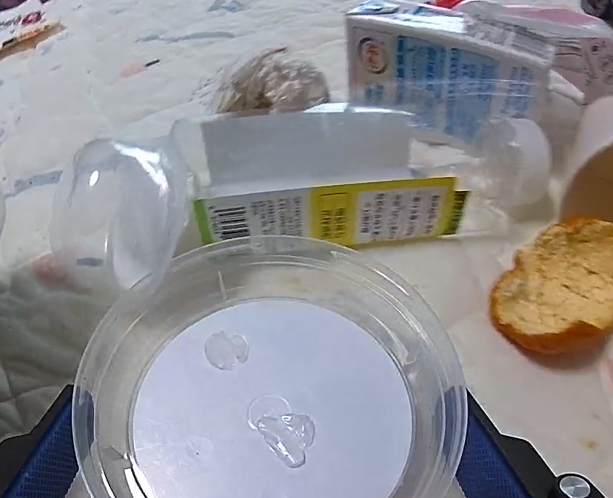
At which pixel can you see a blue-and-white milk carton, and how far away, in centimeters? (440,77), 21.1 cm
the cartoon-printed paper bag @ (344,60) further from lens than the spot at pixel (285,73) I can't see the cartoon-printed paper bag here.
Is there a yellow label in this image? yes
